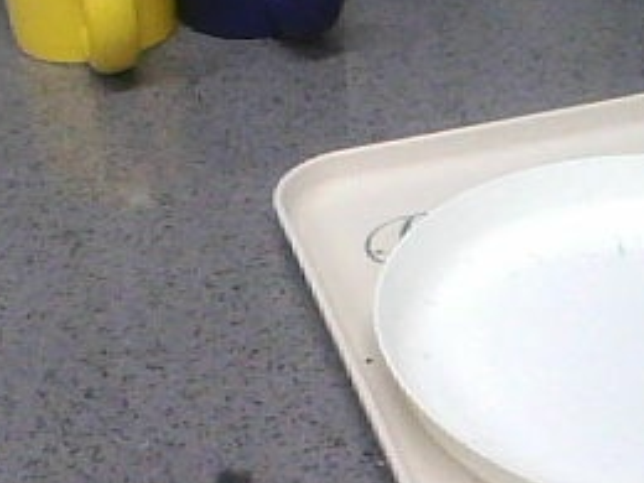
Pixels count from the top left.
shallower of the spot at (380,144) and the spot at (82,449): spot at (82,449)
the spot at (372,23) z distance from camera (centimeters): 62.9
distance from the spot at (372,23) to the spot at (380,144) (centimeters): 15.4
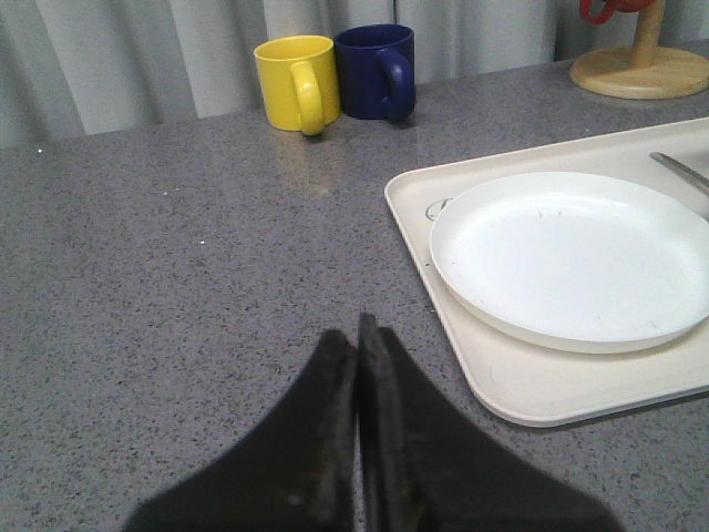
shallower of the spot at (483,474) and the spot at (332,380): spot at (483,474)
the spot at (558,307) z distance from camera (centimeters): 34.0
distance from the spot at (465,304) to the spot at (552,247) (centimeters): 9.3
